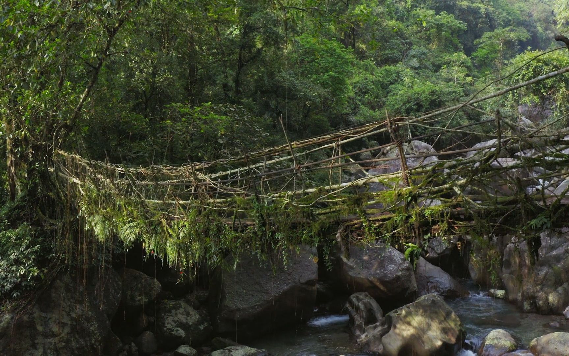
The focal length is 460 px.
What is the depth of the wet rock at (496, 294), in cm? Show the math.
Edges: (488, 293), (506, 294)
Actual size ≈ 41.0 cm
Size in the image = √((506 - 488)² + (294 - 293)²) = 18 px
Depth = focal length × actual size / size in the image = 460 × 41.0 / 18 = 1047.8 cm
